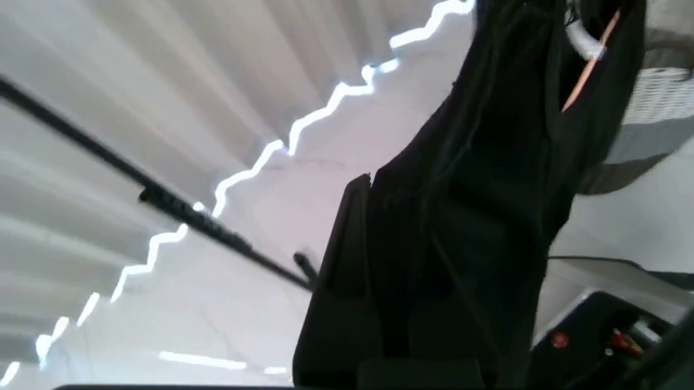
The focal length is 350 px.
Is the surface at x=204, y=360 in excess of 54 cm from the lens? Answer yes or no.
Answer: Yes.
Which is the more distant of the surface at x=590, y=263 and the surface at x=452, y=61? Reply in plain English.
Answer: I think the surface at x=452, y=61.
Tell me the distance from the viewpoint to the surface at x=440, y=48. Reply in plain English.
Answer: Its depth is about 146 cm.
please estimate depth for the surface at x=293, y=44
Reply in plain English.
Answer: About 124 cm from the camera.
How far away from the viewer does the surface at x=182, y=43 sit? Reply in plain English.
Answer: I'd say 104 cm.
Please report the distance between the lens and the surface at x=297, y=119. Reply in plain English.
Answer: 148 cm, roughly.
